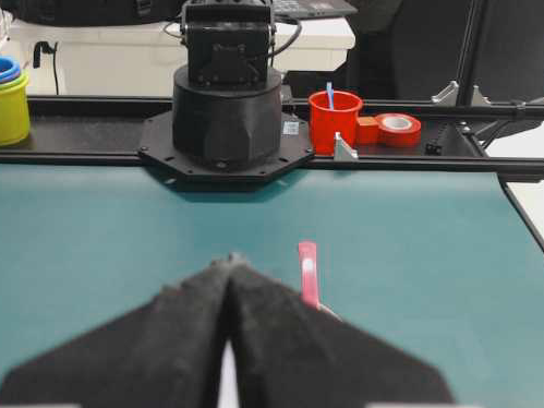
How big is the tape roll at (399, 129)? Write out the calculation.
Physical size ≈ 4.9 cm
Edge pixels: (379, 130), (420, 130)
Size in pixels = 420 - 379 = 41 px
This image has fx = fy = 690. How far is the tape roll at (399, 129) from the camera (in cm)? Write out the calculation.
Depth = focal length · physical size / size in pixels = 690 · 4.9 / 41 = 82.5 cm
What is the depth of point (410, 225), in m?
0.702
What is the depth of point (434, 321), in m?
0.579
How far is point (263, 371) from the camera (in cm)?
7.4
